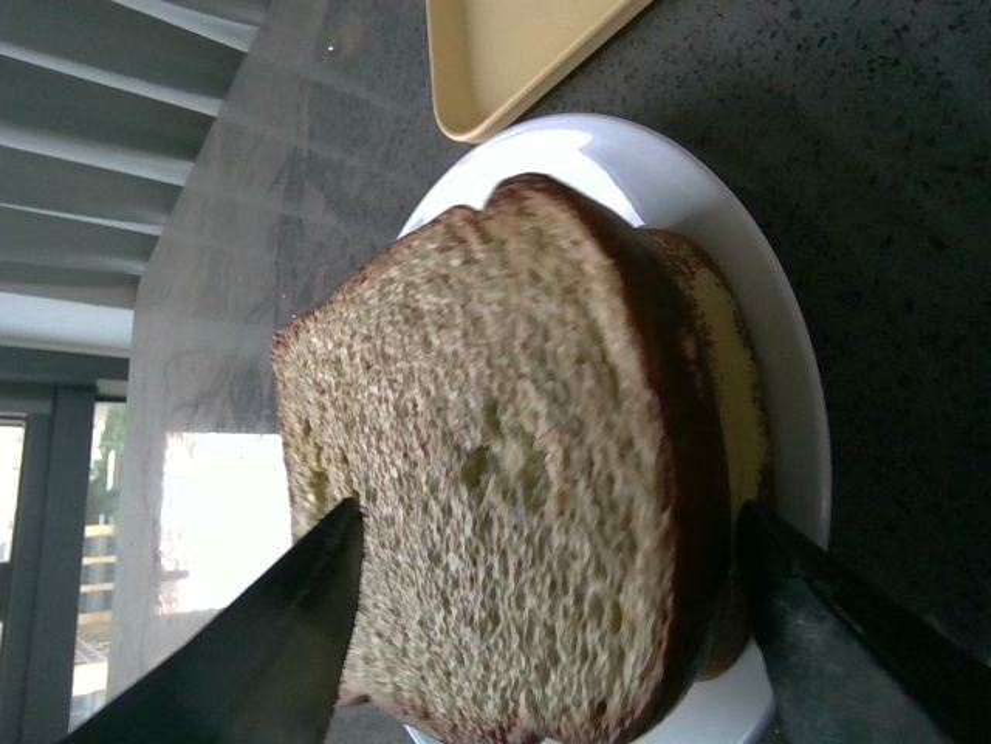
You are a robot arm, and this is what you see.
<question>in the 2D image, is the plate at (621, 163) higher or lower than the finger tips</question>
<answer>The plate at (621, 163) is higher in the 2D image.</answer>
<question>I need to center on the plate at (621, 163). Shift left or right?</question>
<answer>From what I can see, right.</answer>
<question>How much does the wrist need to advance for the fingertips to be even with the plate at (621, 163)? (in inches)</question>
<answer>Close to 3.4 in.</answer>
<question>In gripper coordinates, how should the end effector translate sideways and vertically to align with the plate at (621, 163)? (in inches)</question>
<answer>Move the gripper 0.9 in to the right and 1.5 in up.</answer>
